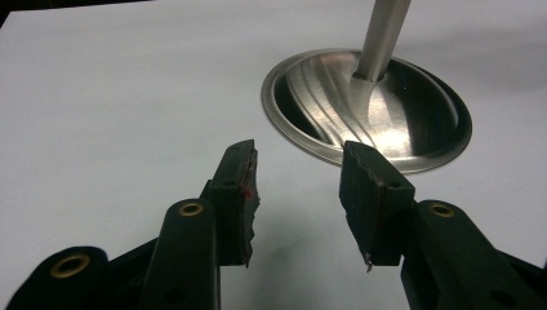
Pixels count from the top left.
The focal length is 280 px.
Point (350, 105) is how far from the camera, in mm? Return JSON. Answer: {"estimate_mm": 194}
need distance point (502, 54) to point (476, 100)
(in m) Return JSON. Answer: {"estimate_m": 0.10}
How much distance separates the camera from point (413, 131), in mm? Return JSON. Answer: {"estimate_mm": 179}
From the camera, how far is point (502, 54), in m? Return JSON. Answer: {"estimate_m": 0.27}
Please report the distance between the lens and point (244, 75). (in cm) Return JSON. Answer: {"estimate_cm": 23}
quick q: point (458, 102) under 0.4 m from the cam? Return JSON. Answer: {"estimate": true}
